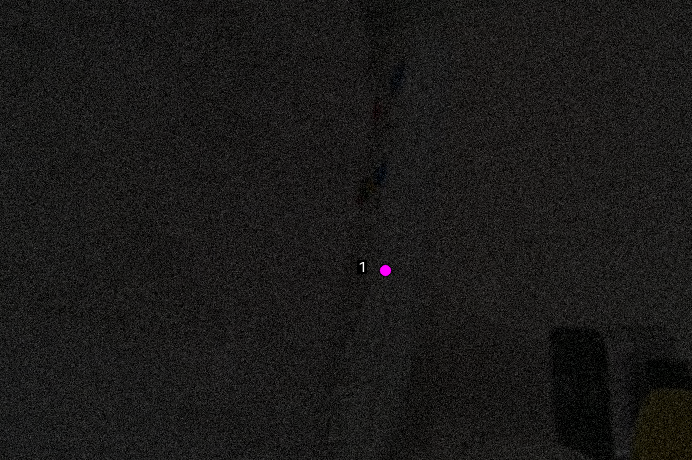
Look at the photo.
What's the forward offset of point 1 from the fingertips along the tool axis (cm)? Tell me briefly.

Close to 8.4 centimeters.

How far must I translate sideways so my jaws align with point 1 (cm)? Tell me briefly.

2.0 centimeters right or so.

